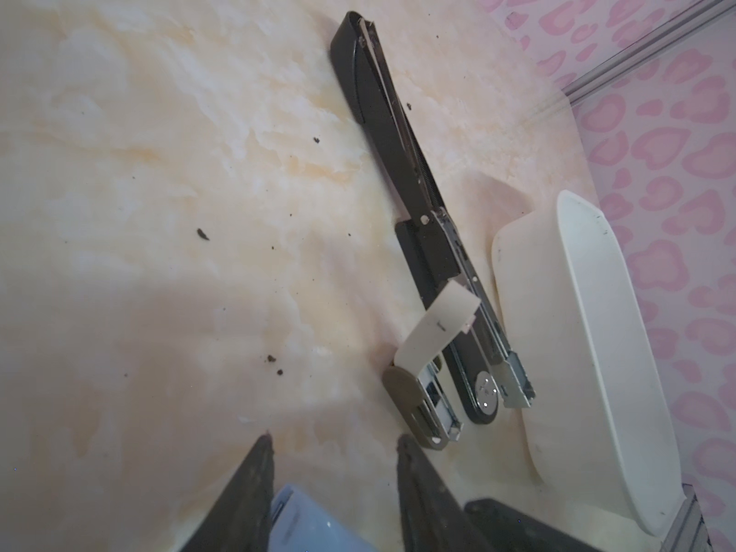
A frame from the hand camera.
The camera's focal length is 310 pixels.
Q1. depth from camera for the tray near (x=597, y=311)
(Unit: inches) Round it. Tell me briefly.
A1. Close to 14 in.

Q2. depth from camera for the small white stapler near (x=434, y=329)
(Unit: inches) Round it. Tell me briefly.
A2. Close to 6 in.

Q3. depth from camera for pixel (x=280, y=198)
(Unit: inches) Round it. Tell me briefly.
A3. Close to 7 in.

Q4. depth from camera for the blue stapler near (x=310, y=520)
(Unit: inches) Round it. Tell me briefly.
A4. Close to 5 in.

